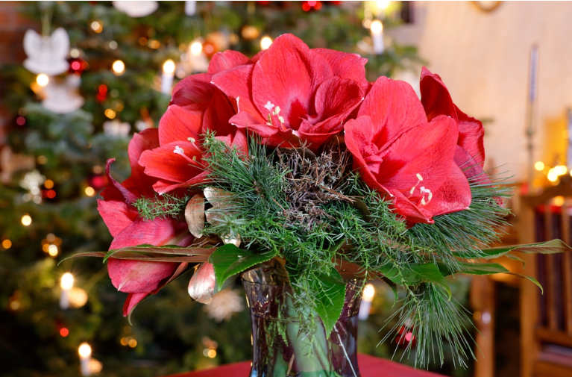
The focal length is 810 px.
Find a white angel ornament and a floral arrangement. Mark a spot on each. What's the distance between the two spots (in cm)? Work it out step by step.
White angel ornament: pixel (46, 52), depth: about 207.7 cm
Floral arrangement: pixel (311, 191), depth: about 88.1 cm
Difference across the image: about 72.7 cm
Depth difference = 207.7 - 88.1 = 119.6 cm
Distance = sqrt(difference across the image^2 + depth difference^2) = sqrt(72.7^2 + 119.6^2) = 140.0 cm
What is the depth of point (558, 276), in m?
1.749
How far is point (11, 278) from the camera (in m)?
2.132
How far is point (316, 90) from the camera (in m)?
0.905
